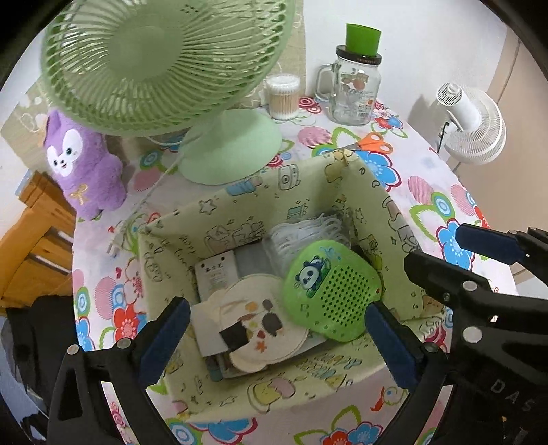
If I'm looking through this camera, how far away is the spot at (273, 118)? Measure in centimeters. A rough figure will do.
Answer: 34 centimeters.
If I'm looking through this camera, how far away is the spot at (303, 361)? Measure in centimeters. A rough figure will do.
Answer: 15 centimeters.
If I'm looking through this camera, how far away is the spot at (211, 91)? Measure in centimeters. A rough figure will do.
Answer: 13 centimeters.
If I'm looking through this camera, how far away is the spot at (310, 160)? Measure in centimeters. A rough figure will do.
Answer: 16 centimeters.
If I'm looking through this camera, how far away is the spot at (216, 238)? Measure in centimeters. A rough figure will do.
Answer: 18 centimeters.
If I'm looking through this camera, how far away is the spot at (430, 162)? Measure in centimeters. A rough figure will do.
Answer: 28 centimeters.
